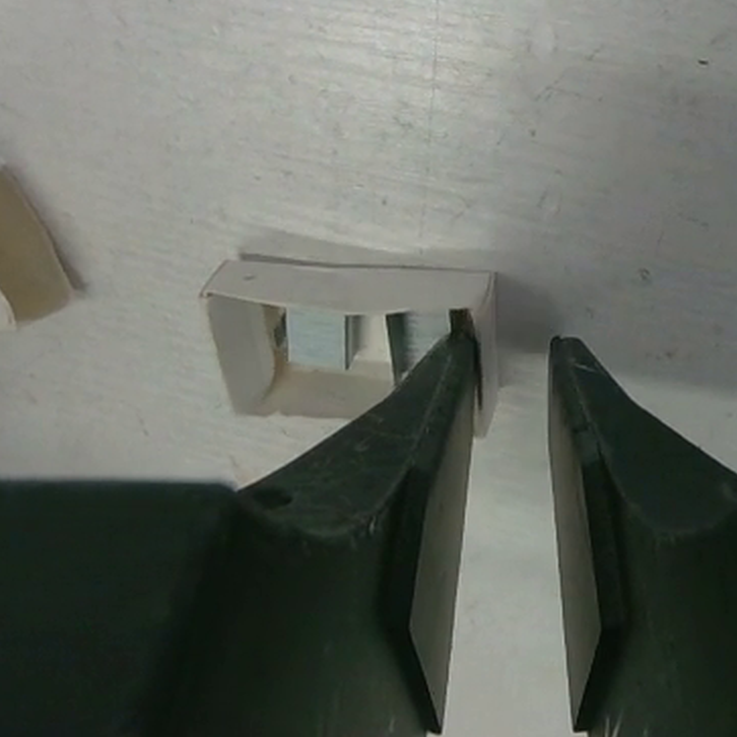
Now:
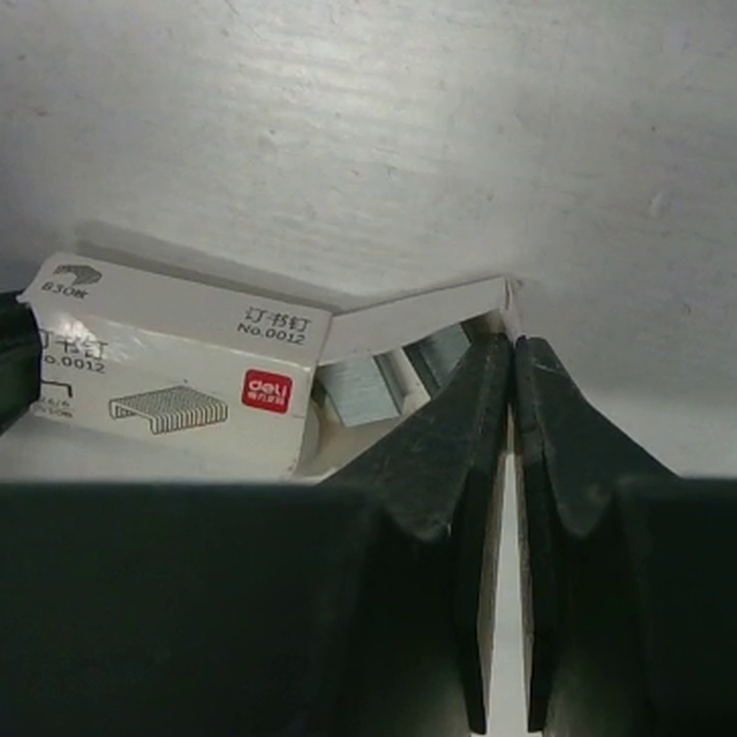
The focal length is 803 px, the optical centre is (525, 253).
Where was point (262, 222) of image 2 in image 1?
[180, 223]
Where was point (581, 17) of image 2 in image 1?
[447, 23]
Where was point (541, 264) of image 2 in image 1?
[440, 266]
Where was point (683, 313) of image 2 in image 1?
[586, 317]
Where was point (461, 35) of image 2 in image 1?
[335, 44]
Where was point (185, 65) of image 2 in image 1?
[91, 77]
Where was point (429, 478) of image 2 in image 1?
on the gripper
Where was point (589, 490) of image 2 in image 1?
on the gripper
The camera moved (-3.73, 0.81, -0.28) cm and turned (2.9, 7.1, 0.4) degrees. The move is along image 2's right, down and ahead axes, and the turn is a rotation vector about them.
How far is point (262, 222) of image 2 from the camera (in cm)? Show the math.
Same point in image 1: (180, 223)
Lens distortion: small
Without the rotation = (180, 223) rotated by (-2.9, -7.1, -0.4) degrees = (55, 266)
Shift in x = 55 - 262 = -207 px
Pixels from centre = 55 - 525 = -470 px
Depth = (focal length · move right - pixels from centre · move ahead) / shift = (803 · (-3.73) - (-470) · (-0.28)) / (-207) = (-2995.19 - 131.6) / (-207) = -3126.79 / (-207) = 15.1 cm
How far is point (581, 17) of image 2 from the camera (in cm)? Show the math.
Same point in image 1: (447, 23)
Lens distortion: small
Without the rotation = (447, 23) rotated by (-2.9, -7.1, -0.4) degrees = (345, 63)
Shift in x = 345 - 581 = -236 px
Pixels from centre = 345 - 525 = -180 px
Depth = (focal length · move right - pixels from centre · move ahead) / shift = (803 · (-3.73) - (-180) · (-0.28)) / (-236) = (-2995.19 - 50.4) / (-236) = -3045.59 / (-236) = 12.9 cm
